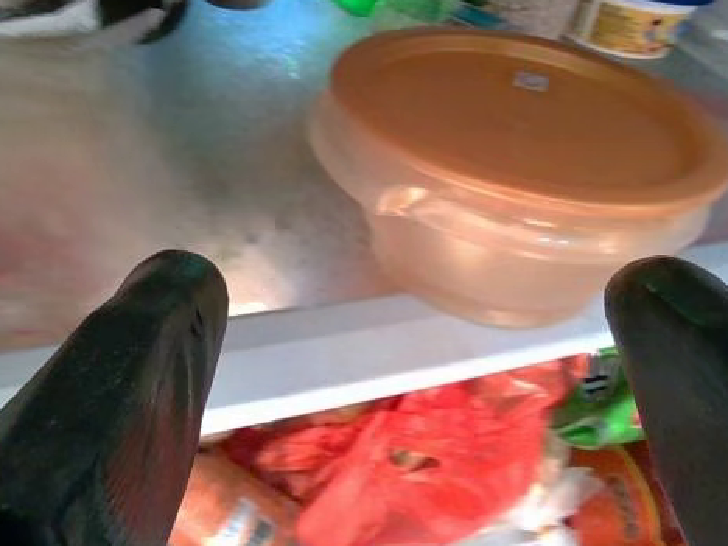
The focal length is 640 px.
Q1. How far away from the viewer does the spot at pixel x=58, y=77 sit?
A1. 29.0 centimeters

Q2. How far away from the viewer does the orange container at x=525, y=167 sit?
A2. 17.6 centimeters

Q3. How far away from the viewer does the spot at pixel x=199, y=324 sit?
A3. 9.0 centimeters

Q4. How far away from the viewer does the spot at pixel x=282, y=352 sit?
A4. 19.5 centimeters

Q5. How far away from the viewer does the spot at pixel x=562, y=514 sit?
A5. 36.0 centimeters

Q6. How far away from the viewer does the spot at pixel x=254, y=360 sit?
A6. 19.2 centimeters

